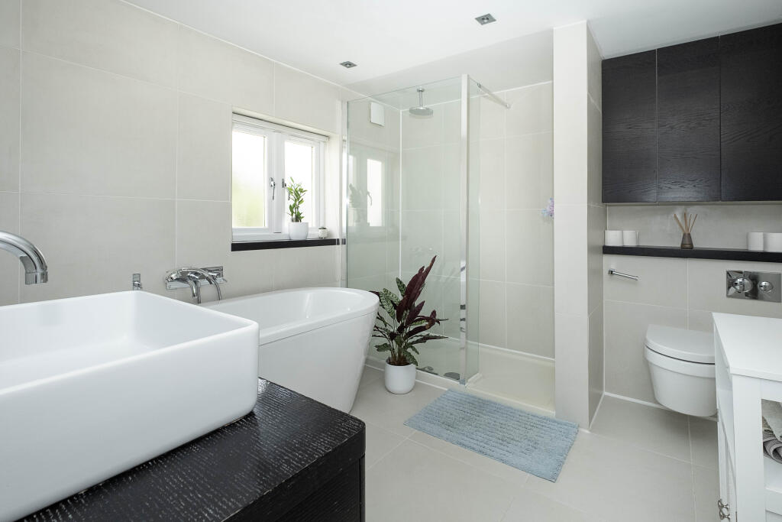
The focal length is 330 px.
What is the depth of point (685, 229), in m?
1.935
